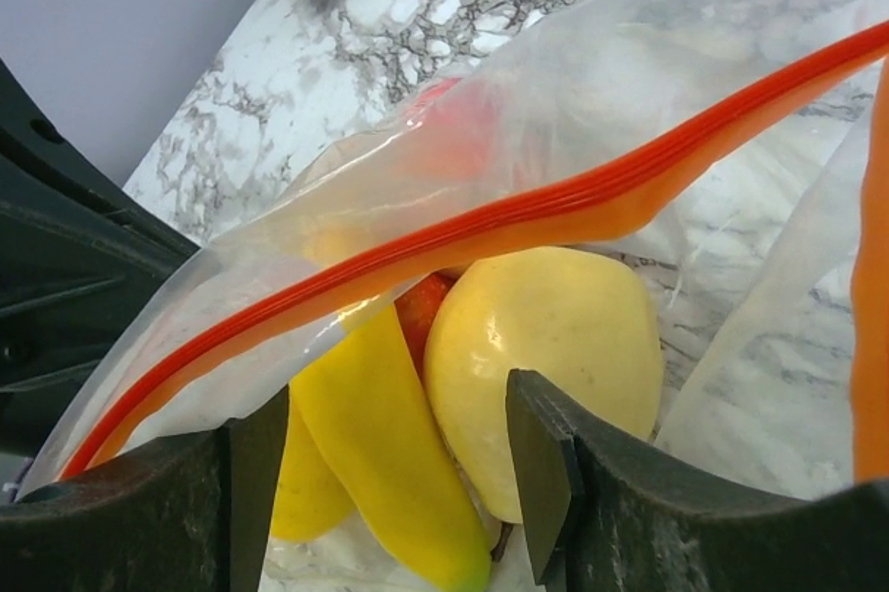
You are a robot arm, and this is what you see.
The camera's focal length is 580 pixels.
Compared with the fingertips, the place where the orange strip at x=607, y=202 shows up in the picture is higher.
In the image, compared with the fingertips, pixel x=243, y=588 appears lower.
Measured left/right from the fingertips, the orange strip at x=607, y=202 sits 39 millimeters right.
